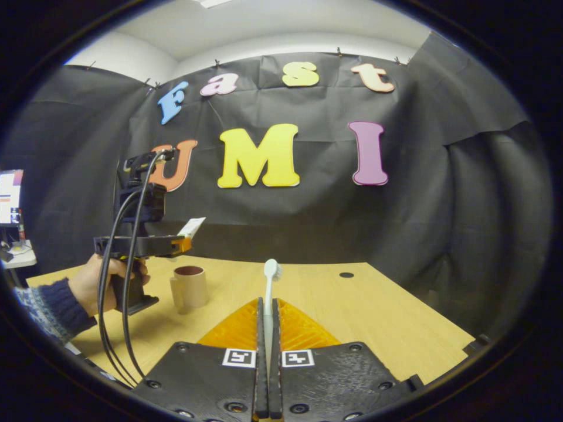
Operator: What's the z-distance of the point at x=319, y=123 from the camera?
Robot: 0.729 meters.
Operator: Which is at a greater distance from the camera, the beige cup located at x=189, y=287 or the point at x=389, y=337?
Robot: The beige cup located at x=189, y=287.
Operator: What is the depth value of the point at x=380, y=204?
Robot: 0.681 meters.
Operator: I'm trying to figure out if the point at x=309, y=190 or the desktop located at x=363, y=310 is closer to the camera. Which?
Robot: The desktop located at x=363, y=310.
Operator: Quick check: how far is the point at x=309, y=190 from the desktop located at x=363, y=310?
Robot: 0.523 meters.
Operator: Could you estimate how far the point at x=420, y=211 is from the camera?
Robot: 0.639 meters.
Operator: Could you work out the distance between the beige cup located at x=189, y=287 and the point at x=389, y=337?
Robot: 0.427 meters.
